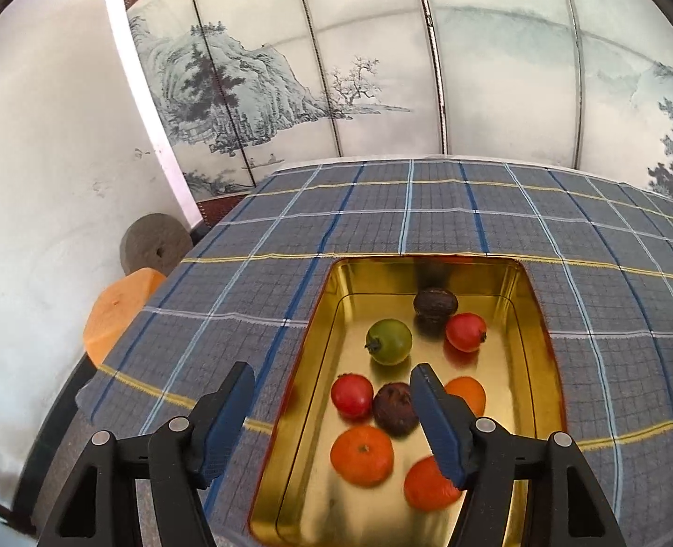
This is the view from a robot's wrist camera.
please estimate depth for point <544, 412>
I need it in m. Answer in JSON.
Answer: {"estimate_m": 0.140}
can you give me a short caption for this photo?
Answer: a robot gripper reaches over a shiny tray of small fruits on a checked cloth.
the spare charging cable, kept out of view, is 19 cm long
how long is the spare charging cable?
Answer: 19 cm
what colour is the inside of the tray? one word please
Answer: gold
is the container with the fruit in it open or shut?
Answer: open
